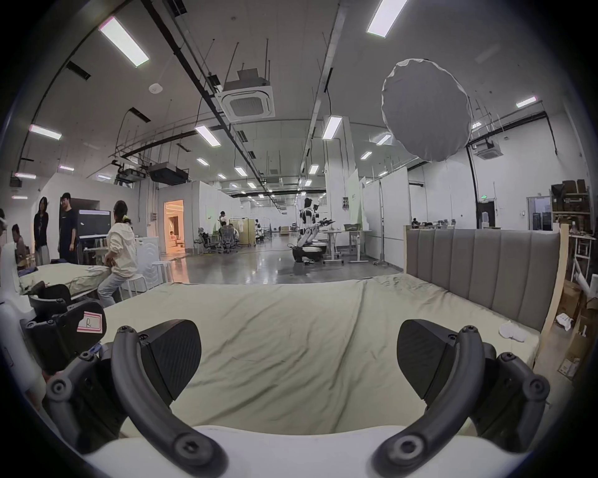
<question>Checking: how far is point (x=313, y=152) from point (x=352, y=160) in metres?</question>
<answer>2.24 m</answer>
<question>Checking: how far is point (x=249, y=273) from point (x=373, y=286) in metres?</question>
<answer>3.03 m</answer>
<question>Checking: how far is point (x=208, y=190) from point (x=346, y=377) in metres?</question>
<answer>8.59 m</answer>
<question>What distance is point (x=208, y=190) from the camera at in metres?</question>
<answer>7.32 m</answer>
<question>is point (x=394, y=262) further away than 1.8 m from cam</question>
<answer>yes</answer>
